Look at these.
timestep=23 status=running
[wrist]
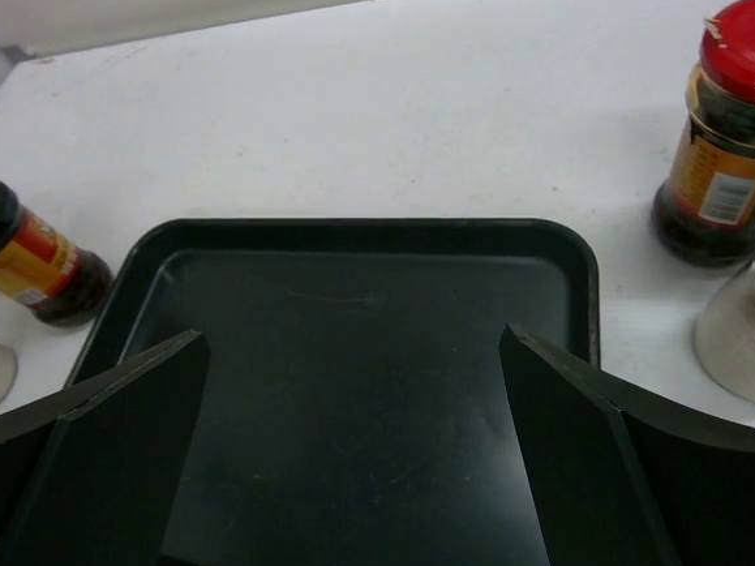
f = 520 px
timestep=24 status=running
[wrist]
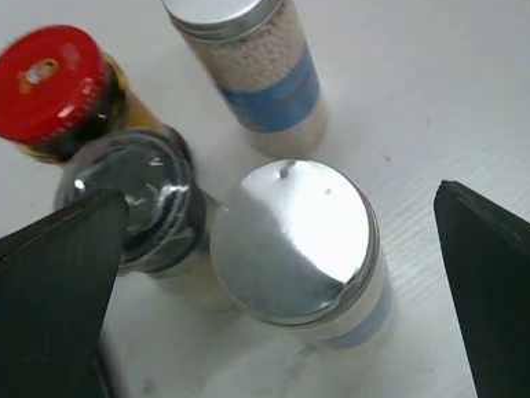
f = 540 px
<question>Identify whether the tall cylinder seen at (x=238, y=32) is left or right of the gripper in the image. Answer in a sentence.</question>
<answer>Measured against the claw, the tall cylinder seen at (x=238, y=32) lies left.</answer>
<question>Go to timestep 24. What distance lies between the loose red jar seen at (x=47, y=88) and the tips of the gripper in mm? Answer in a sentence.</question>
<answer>Distance from the claw tips to the loose red jar seen at (x=47, y=88) is estimated at 163 millimeters.</answer>
